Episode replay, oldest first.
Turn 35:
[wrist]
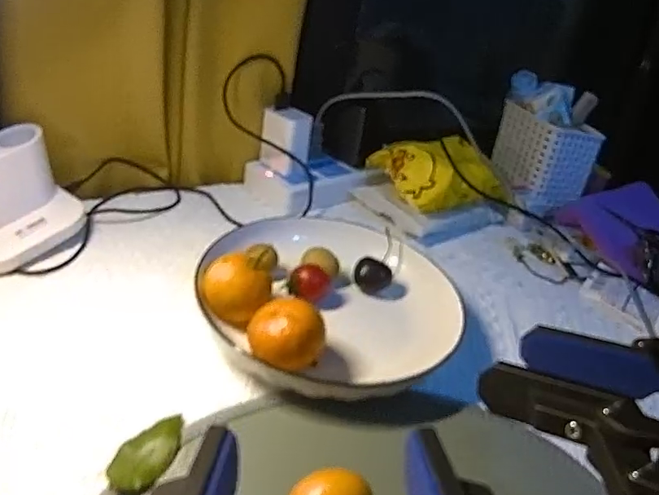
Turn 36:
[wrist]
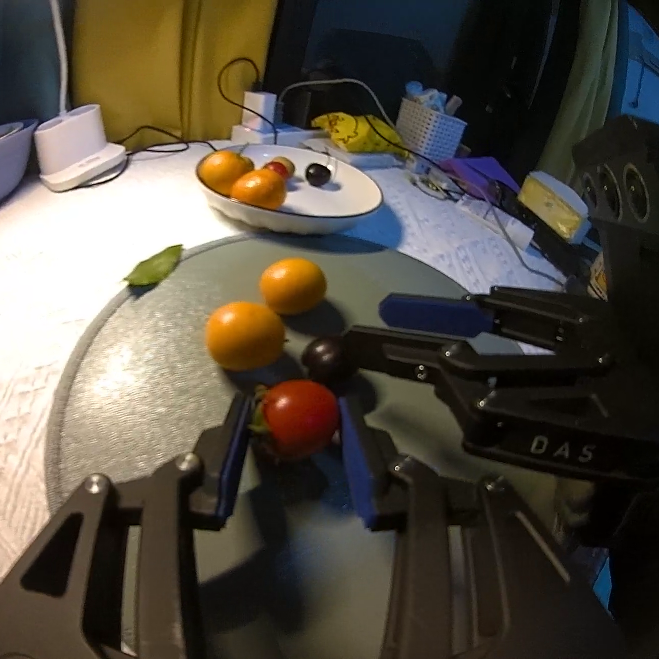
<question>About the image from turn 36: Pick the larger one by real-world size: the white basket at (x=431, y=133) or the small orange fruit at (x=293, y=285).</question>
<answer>the white basket</answer>
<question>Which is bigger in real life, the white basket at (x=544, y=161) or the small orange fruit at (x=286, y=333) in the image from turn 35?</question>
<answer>the white basket</answer>
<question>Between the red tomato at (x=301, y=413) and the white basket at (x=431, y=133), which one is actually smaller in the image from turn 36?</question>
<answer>the red tomato</answer>
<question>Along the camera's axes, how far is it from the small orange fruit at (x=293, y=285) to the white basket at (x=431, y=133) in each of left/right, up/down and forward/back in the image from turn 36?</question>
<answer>right 23.5 cm, then up 30.5 cm, then forward 25.1 cm</answer>
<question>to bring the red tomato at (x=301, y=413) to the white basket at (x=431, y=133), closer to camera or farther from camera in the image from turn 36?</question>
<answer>farther</answer>
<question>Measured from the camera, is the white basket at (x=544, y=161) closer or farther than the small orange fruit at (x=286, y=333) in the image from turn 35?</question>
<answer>farther</answer>
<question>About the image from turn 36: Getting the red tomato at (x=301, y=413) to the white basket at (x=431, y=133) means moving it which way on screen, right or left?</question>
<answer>right</answer>
